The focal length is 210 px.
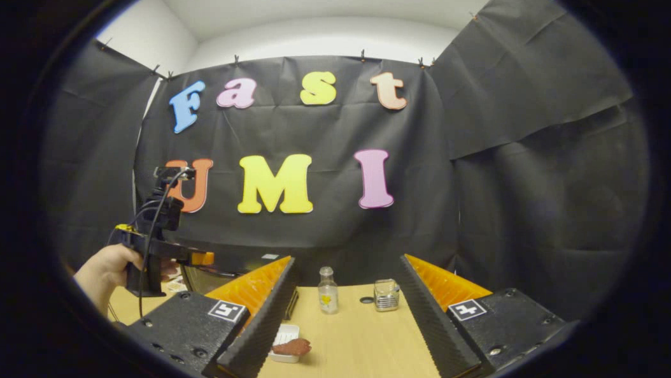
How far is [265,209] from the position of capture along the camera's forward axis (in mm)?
927

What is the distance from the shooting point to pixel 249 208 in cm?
92.1

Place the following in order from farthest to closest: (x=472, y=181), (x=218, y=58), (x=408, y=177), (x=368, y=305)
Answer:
(x=218, y=58) > (x=408, y=177) > (x=472, y=181) > (x=368, y=305)

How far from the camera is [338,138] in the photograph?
99.8 centimetres

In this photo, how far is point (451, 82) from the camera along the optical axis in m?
0.89

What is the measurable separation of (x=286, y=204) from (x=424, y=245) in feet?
2.37

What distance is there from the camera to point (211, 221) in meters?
0.88

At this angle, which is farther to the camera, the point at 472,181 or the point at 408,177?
the point at 408,177

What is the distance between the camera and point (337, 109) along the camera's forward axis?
40.13 inches

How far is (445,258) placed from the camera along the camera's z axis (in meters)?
0.92

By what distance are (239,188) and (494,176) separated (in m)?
1.18

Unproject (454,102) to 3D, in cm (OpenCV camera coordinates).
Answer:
(65.7, -53.8, 89.2)

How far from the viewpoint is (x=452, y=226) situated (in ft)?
3.09

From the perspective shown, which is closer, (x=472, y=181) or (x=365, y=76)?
(x=472, y=181)

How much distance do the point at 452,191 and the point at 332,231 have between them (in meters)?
0.67

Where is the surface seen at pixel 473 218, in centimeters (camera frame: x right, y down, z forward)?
(66.1, 17.0, 81.6)

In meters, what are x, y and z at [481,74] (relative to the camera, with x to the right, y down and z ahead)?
(0.690, -0.611, 0.632)

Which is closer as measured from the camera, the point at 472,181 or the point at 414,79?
the point at 472,181

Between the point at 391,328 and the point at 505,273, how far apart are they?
21.73 inches

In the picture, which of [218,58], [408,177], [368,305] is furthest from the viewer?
[218,58]

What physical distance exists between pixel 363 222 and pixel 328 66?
105.6 centimetres

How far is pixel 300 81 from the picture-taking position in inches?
40.27

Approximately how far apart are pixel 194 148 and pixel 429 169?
1281 millimetres
